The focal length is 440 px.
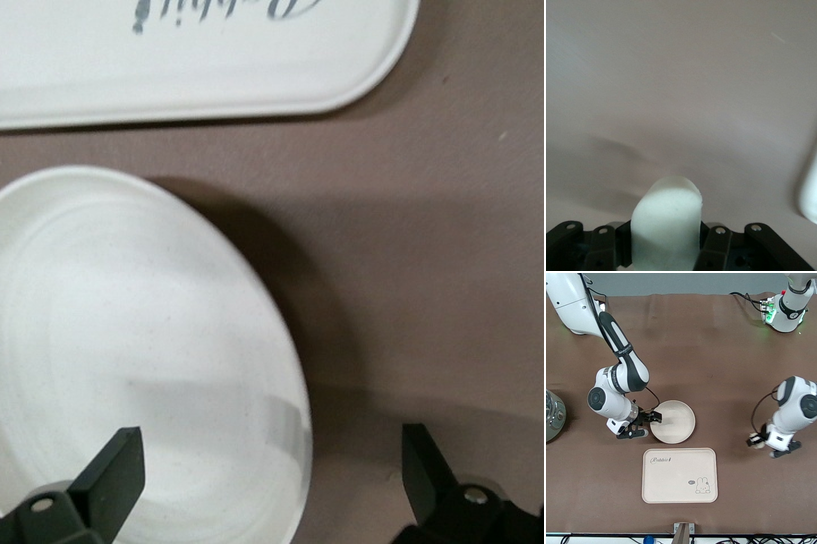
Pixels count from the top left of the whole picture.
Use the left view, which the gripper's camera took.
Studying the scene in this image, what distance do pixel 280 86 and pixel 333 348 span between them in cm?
10.2

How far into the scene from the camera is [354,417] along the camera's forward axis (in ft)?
0.573

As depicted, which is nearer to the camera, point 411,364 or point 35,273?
point 411,364

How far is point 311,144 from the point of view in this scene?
164 mm

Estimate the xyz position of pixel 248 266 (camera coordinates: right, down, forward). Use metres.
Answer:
(-0.009, -0.002, 0.179)

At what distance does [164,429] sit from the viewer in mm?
214

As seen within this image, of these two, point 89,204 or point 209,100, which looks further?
point 89,204

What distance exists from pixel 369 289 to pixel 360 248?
1.6cm

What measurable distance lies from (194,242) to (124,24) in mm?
96

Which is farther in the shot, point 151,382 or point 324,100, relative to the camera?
point 151,382

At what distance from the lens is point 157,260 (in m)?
0.198

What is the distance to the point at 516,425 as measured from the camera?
14.9cm

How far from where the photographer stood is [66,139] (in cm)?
21.3

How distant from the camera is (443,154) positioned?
14.6 centimetres

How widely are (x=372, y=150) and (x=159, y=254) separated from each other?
0.331 ft

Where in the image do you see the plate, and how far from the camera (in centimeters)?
[108, 341], 21.9 centimeters

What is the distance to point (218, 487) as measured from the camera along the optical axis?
20.5 cm

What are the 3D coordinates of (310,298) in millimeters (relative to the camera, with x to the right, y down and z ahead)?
(15, 11, 174)
